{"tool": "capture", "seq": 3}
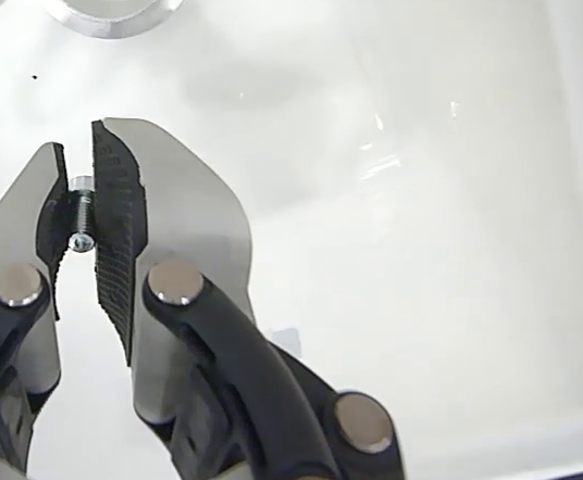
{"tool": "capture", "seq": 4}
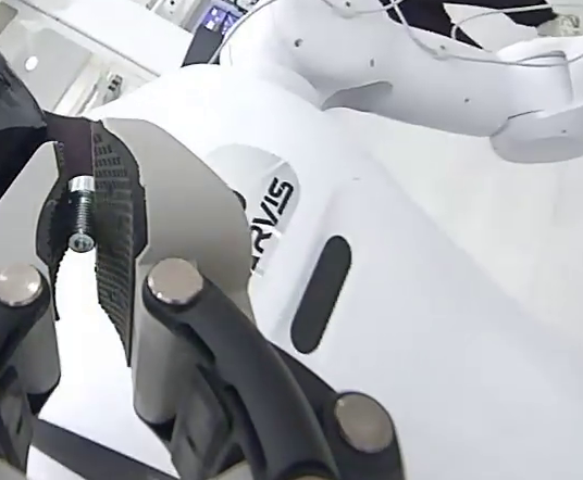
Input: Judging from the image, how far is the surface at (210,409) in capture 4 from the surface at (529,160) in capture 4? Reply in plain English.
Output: About 58.7 cm, straight-line.
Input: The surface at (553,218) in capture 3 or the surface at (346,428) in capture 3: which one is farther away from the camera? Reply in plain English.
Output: Farther: the surface at (553,218) in capture 3
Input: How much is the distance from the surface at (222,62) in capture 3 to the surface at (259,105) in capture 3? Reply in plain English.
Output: Best guess: 2.0 cm.
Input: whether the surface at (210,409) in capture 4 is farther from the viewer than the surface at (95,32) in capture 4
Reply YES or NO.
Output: NO
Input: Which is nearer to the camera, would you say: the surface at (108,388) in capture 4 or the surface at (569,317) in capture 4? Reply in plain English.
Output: Closer: the surface at (108,388) in capture 4
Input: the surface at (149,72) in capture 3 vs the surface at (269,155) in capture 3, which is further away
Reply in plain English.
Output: Probably the surface at (269,155) in capture 3.
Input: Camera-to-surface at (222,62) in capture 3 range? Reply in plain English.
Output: Depth: 16.3 cm.
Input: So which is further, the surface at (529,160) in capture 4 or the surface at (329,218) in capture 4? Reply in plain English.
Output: The surface at (529,160) in capture 4 is more distant.
